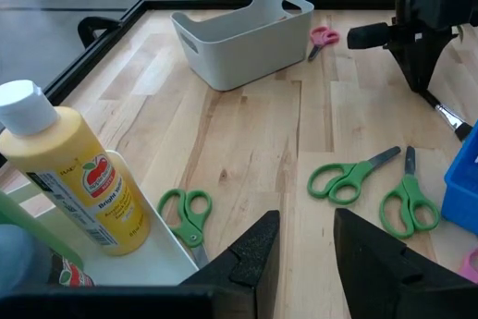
(1) Need to know: does aligning with the yellow bottle at (69,171) require a leftward move of the jaws? Reply YES or NO.
Solution: YES
(2) Quick check: fingertips to the yellow bottle at (69,171), along the approach axis, how far? Use a full sentence.
Solution: The along-axis distance from the fingertips to the yellow bottle at (69,171) works out to 3.3 in.
